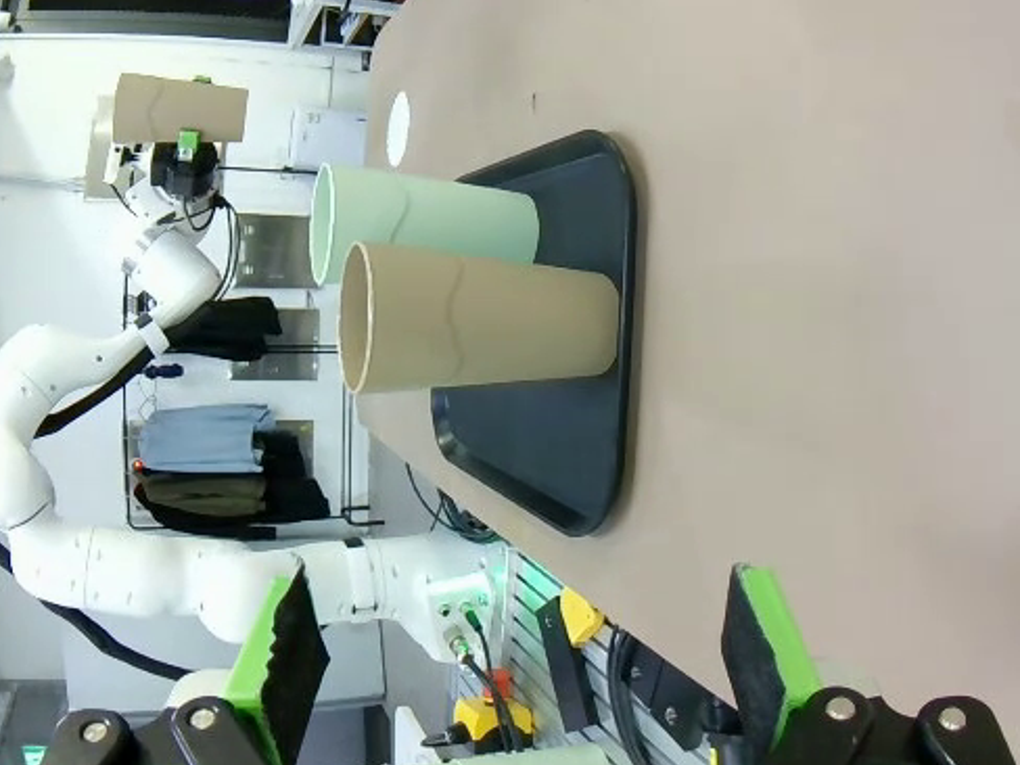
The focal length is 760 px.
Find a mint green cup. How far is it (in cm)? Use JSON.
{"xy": [360, 205], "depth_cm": 48.4}
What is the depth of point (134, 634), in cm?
383.5
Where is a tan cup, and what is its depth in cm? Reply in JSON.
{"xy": [429, 316], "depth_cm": 39.2}
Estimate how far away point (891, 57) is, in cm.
26.5
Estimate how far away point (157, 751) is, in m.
0.10
